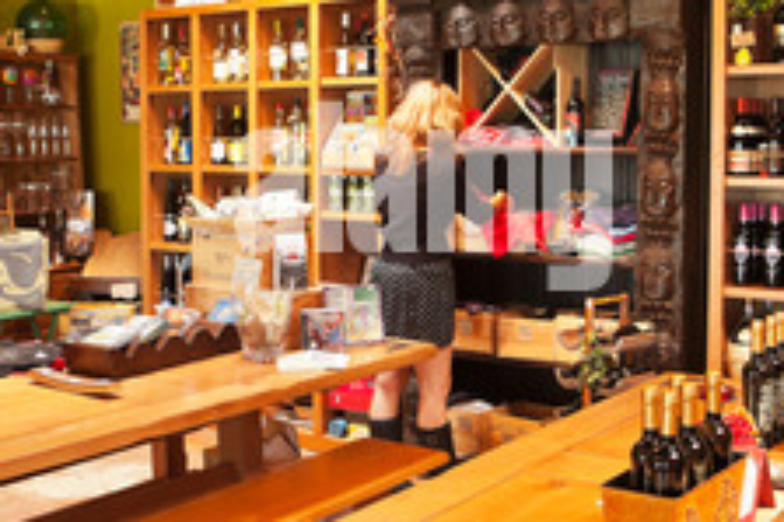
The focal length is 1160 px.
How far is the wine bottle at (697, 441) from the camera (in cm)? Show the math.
Opposite edges: (687, 381), (700, 483)
True size ~ 16.5 cm
Size in the image = sqrt((700 - 687)**2 + (483 - 381)**2) = 103 px
Distance = focal length * true size / size in the image = 1160 * 16.5 / 103 = 185.8 cm
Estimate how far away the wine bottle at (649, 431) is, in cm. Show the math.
Opposite edges: (653, 384), (642, 491)
True size ~ 17.3 cm
Size in the image = sqrt((653 - 642)**2 + (491 - 384)**2) = 108 px
Distance = focal length * true size / size in the image = 1160 * 17.3 / 108 = 185.8 cm
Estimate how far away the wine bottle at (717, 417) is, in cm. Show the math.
Opposite edges: (711, 373), (724, 468)
True size ~ 16.4 cm
Size in the image = sqrt((724 - 711)**2 + (468 - 373)**2) = 96 px
Distance = focal length * true size / size in the image = 1160 * 16.4 / 96 = 198.2 cm
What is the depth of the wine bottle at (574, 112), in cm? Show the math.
Opposite edges: (574, 77), (574, 146)
True size ~ 31.4 cm
Size in the image = 146 - 77 = 69 px
Distance = focal length * true size / size in the image = 1160 * 31.4 / 69 = 527.9 cm
